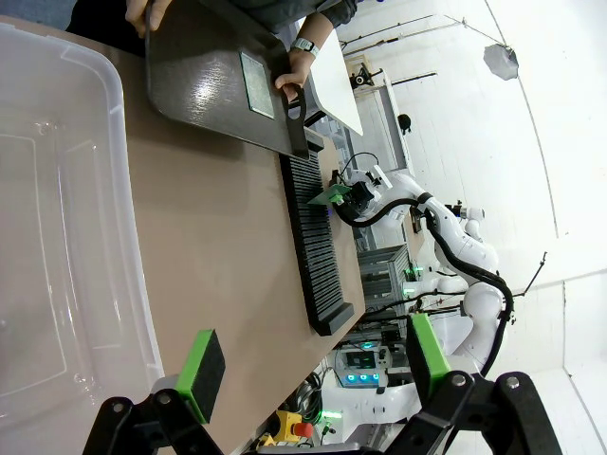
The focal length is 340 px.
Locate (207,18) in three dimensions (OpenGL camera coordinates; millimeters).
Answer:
(-165, 366, -492)

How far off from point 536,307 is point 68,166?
14.473ft

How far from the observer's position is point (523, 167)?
323.3 cm

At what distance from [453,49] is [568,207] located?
223.5 cm

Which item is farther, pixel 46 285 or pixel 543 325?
pixel 543 325

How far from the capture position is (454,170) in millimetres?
3566

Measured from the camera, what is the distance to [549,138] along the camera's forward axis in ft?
10.004

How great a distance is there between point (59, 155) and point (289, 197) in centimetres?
51.5

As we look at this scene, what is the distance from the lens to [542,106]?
301.7cm

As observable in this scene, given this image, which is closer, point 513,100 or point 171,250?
point 171,250

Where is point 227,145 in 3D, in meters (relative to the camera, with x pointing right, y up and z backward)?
(-0.135, 0.153, -0.582)

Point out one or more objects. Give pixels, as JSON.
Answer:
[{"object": "clear box", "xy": [58, 238]}]

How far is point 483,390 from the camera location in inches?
3.78

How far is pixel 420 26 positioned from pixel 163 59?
4.086 meters

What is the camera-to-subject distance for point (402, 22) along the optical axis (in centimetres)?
350.0

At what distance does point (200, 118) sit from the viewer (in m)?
0.449

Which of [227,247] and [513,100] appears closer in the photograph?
[227,247]

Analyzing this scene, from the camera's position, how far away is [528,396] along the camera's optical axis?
0.082 meters
